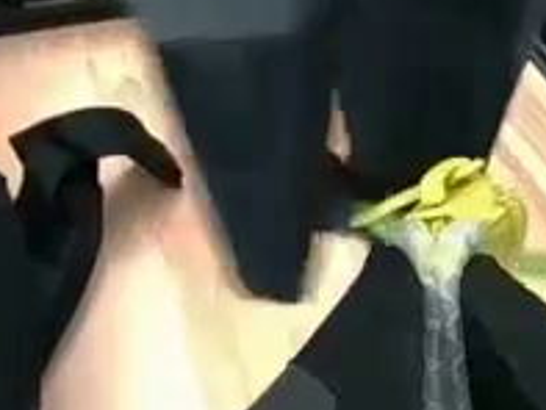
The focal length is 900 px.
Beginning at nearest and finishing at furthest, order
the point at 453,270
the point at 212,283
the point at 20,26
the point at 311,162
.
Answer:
the point at 453,270
the point at 311,162
the point at 212,283
the point at 20,26

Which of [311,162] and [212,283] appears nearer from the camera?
[311,162]

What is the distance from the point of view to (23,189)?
19.15 inches

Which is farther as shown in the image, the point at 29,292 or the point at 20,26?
the point at 20,26

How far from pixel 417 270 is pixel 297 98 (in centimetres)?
3.0

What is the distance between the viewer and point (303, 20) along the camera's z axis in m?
0.11

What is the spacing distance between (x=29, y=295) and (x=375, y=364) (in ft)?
1.25

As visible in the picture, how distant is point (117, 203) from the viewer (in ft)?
1.72

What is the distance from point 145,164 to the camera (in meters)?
0.52

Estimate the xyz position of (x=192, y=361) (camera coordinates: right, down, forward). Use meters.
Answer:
(-0.039, 0.077, 0.459)

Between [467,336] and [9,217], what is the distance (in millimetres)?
390

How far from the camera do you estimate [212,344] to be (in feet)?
1.53

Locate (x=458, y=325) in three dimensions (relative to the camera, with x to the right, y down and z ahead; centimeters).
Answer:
(1.8, 1.2, 8.9)

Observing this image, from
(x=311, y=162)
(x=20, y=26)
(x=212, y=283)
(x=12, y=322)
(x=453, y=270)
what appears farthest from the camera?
(x=20, y=26)

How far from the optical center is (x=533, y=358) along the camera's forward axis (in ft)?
0.25

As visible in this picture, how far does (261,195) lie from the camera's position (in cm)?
12.3

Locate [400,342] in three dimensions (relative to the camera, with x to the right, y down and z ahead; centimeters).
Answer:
(1.1, 1.2, 8.0)

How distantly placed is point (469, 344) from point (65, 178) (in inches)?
16.42

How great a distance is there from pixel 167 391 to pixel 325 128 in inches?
13.64

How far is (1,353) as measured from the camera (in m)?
0.40

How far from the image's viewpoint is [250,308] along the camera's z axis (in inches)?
18.94

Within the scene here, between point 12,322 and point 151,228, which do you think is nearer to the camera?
point 12,322

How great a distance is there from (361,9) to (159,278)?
0.35m
